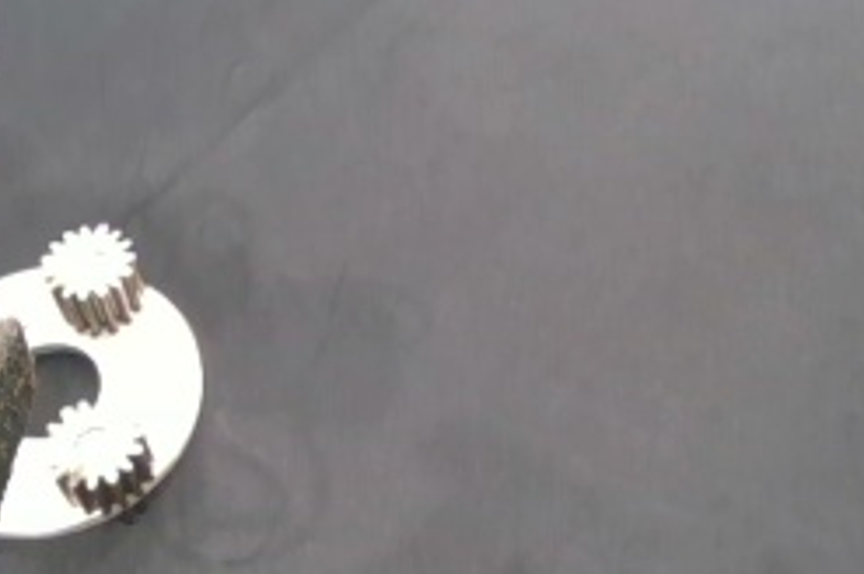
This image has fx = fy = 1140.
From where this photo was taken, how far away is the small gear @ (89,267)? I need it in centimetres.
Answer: 51.0 centimetres
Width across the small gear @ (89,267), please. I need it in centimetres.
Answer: 3.9 centimetres
